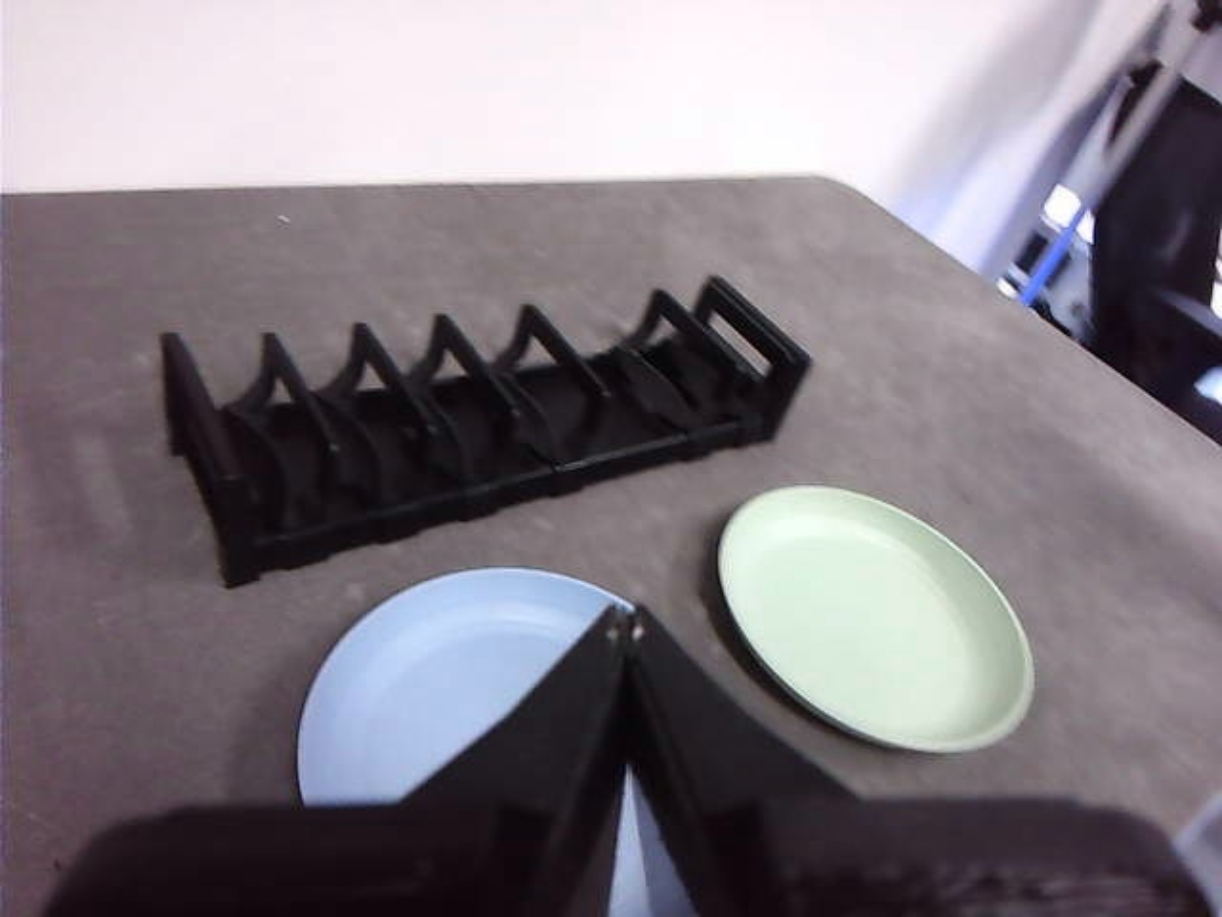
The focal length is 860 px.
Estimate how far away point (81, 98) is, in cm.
63.3
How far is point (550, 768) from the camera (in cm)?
8.4
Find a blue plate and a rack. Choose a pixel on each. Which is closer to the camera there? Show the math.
Blue plate: pixel (447, 679), depth ≈ 43.8 cm
Rack: pixel (480, 411), depth ≈ 55.1 cm
Comparison: 43.8 < 55.1
Answer: blue plate
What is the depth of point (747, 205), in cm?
101.1
